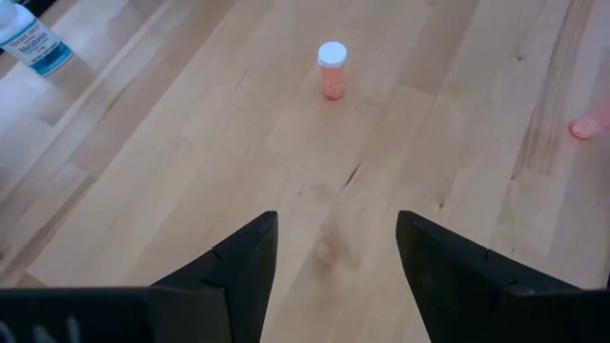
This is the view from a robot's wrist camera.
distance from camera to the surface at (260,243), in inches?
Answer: It's about 3.2 inches away.
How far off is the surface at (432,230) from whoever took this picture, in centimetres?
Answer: It's roughly 8.6 centimetres from the lens.
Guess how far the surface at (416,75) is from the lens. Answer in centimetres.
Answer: The surface at (416,75) sits about 34.3 centimetres away.
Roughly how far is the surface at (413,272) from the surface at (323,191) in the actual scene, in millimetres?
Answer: Straight line: 212 millimetres.
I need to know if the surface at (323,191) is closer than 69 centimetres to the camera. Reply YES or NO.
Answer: YES.
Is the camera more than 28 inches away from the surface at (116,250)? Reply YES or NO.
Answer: NO.
